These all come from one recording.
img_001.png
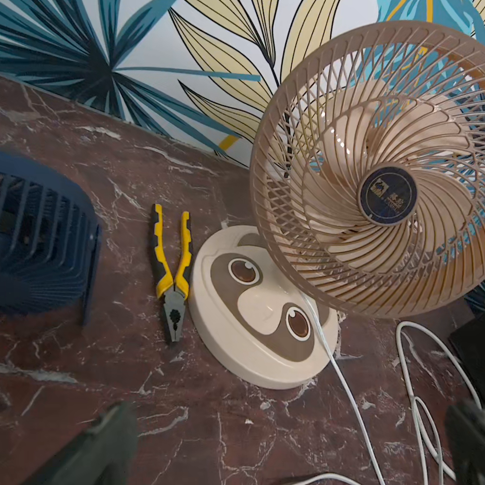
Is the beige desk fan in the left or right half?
Right
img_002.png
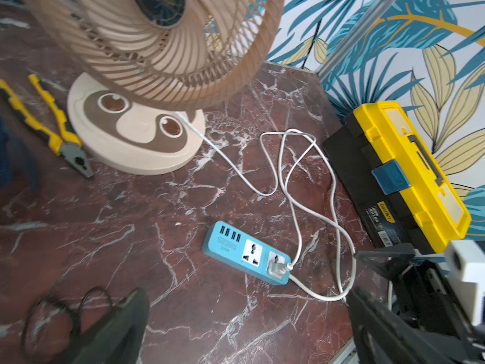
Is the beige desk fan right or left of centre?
Left
